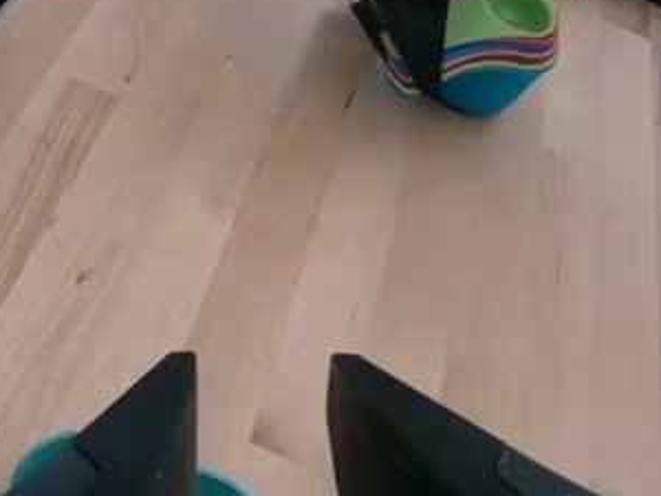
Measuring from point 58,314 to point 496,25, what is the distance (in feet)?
1.094

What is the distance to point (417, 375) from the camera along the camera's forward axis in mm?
425

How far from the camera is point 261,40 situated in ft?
1.685

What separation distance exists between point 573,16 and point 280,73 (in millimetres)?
311

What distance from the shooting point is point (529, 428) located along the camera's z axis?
43.7cm

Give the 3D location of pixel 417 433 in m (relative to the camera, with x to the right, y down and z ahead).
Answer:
(0.009, 0.019, 0.078)

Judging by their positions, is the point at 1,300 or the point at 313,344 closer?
the point at 1,300

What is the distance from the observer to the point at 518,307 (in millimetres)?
481

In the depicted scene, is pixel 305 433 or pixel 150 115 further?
pixel 150 115

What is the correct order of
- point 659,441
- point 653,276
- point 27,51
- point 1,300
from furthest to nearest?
point 653,276
point 659,441
point 27,51
point 1,300

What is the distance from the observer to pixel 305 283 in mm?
425

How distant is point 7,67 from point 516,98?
355mm

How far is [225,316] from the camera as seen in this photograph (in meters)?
0.393

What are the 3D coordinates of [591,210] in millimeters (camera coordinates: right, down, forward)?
(182, -27, 554)

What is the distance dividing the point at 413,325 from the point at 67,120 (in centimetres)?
24.2

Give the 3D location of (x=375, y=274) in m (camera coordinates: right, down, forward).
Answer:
(0.025, 0.016, 0.449)

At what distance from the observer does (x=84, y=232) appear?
0.384m

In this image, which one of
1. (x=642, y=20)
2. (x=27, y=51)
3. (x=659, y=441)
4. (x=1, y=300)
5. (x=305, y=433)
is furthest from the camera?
(x=642, y=20)

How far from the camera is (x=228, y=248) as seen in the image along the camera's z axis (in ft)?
1.364

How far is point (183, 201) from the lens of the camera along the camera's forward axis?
0.420 m

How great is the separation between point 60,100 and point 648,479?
1.363ft

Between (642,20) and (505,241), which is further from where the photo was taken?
(642,20)

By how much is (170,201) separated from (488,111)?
0.255 metres
